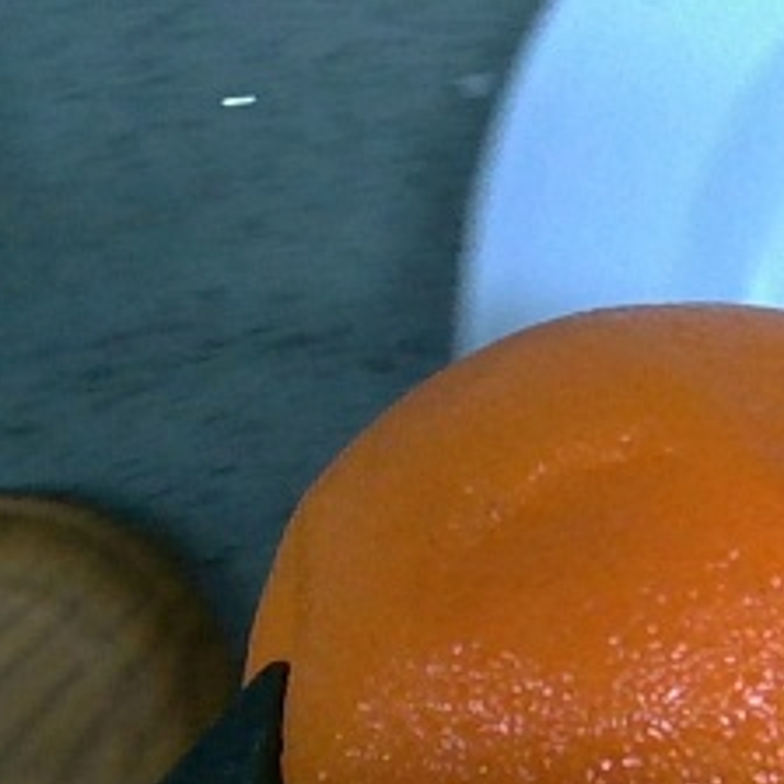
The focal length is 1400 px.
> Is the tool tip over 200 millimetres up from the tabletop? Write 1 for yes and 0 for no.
0
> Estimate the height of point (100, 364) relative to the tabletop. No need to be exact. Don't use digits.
zero millimetres
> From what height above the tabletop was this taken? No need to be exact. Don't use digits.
two hundred twenty millimetres
